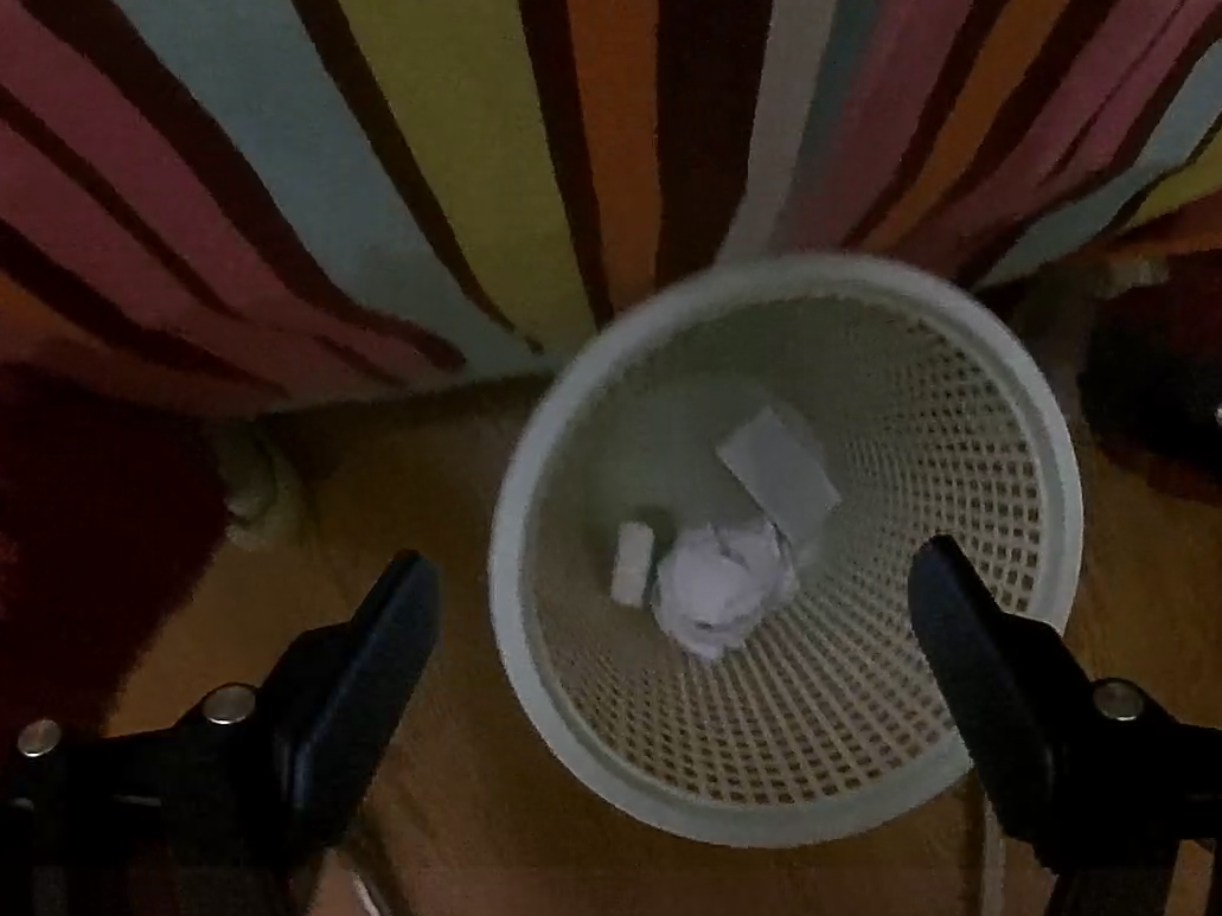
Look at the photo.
Prompt: If I poke the wastebasket on its right side, will it slide toward the centre of the photo?
Options: yes | no
Response: yes

Prompt: In top-left-origin pixel coordinates, is the y of the crumpled paper ball minus the y of the wastebasket negative or positive?
Options: negative | positive
Response: positive

Prompt: Were the wastebasket exchanged with an item placed at the very middle of the picture, in which direction, right or left, would the item be carried?
Options: right | left
Response: right

